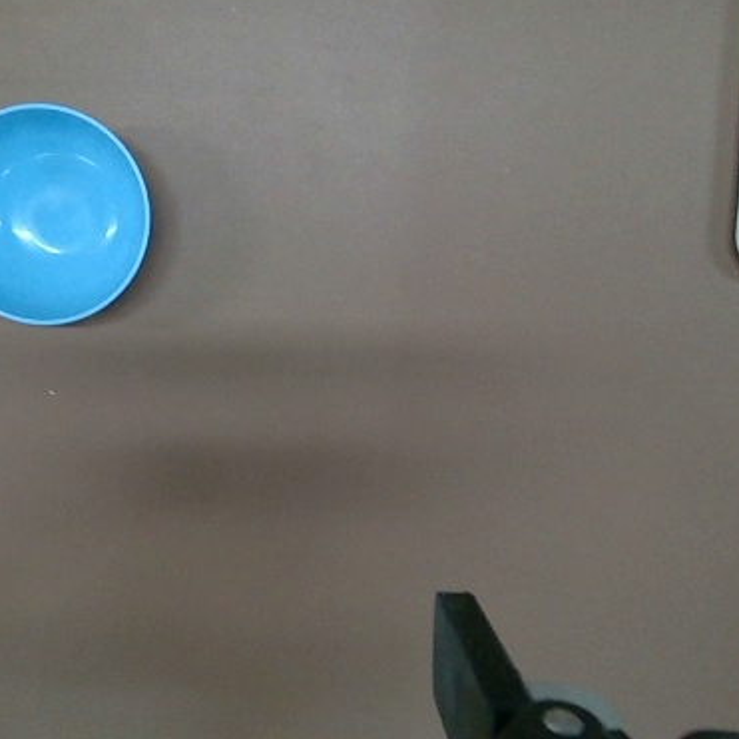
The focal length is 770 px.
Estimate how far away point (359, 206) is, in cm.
51.7
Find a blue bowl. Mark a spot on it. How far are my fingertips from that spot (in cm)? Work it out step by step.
Where the fingertips would meet: at (209, 609), depth ≈ 16.4 cm
Blue bowl: at (40, 198), depth ≈ 50.9 cm
Ahead = object depth − fingertip depth = 50.9 − 16.4 = 34.5 cm
Right of the fingertips ≈ -13.3 cm
Down from the fingertips ≈ -14.1 cm
Distance = √(ahead² + right² + down²) = √(34.5² + (-13.3)² + (-14.1)²) = 39.6 cm
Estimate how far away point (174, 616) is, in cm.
56.2
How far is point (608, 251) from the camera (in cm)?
51.8
